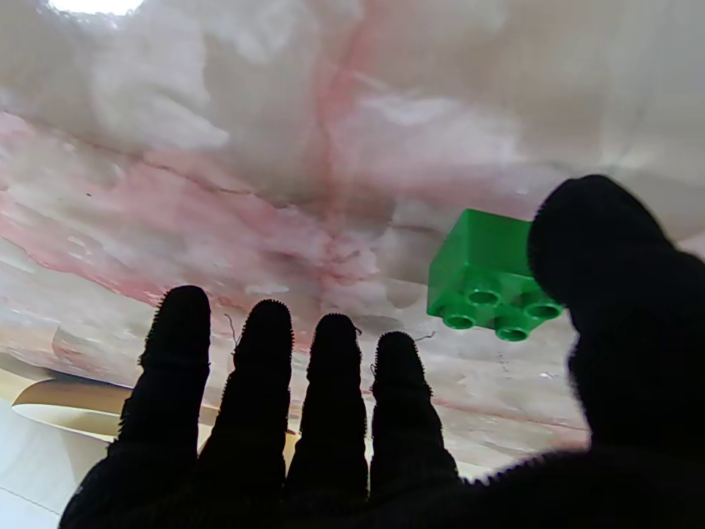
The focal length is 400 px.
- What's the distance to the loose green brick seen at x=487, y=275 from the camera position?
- That's 0.109 m.
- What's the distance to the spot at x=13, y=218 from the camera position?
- That's 0.170 m.
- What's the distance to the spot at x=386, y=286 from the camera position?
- That's 0.159 m.
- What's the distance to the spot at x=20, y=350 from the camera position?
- That's 0.400 m.
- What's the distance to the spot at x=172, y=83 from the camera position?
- That's 0.098 m.
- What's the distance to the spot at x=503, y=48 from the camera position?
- That's 0.080 m.
